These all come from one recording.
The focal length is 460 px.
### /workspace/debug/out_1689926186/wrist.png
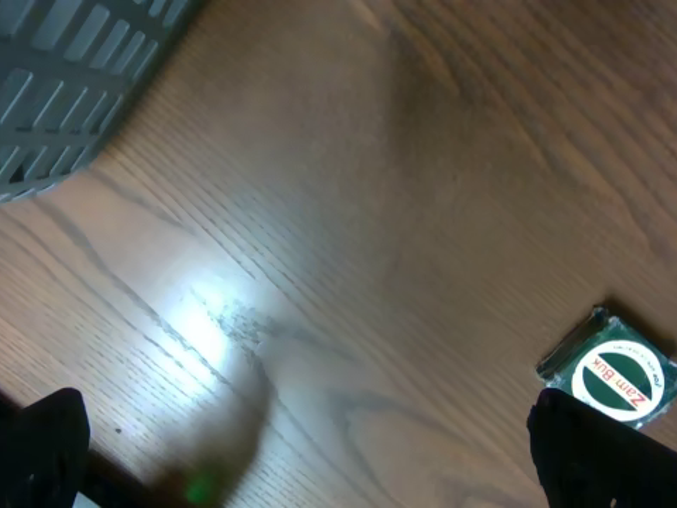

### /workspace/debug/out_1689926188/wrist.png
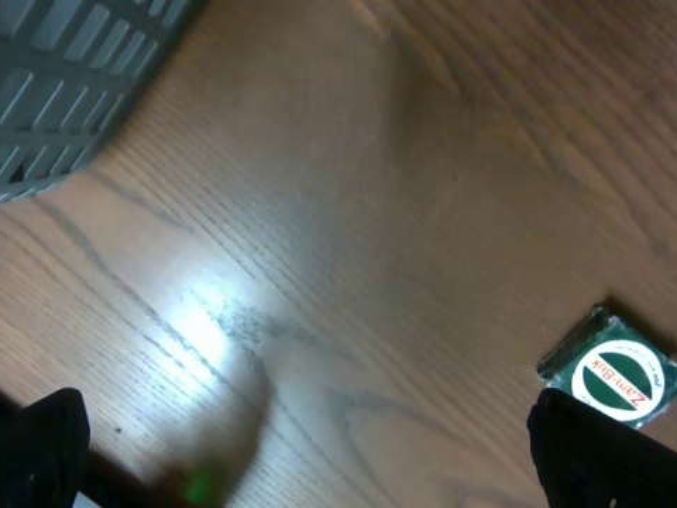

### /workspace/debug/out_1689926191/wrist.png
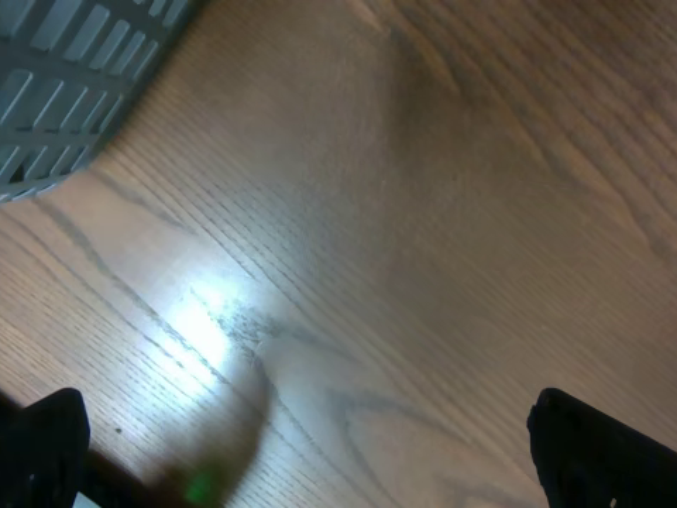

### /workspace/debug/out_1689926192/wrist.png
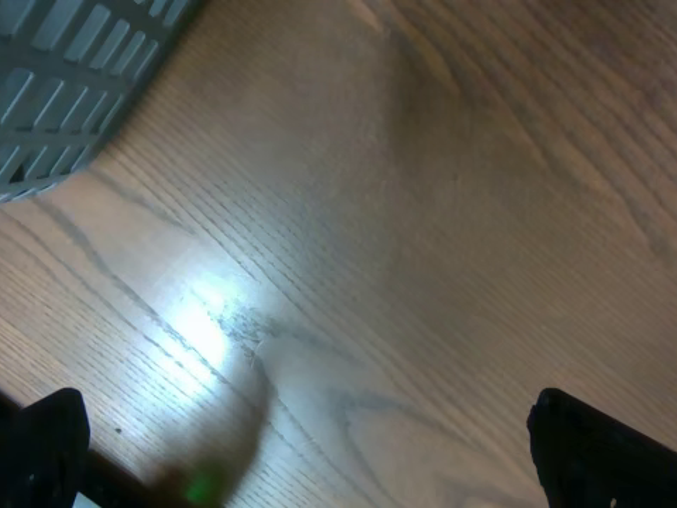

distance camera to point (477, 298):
326 mm.
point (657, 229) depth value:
317 mm.
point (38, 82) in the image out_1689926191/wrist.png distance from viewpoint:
178 mm.
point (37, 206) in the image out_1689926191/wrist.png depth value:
315 mm.
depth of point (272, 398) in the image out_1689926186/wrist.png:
338 mm.
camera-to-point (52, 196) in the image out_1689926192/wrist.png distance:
314 mm.
